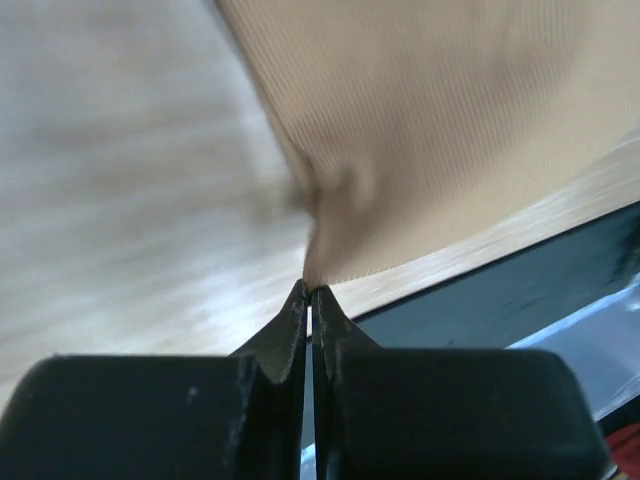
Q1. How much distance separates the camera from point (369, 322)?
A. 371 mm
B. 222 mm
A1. B. 222 mm

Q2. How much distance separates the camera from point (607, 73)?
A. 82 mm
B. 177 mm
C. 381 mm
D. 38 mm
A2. B. 177 mm

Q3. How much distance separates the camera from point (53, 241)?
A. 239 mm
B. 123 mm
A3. B. 123 mm

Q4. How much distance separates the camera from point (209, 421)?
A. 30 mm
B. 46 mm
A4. A. 30 mm

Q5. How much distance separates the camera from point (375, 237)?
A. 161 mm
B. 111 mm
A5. A. 161 mm

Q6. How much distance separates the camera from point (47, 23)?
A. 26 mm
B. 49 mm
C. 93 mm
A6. C. 93 mm

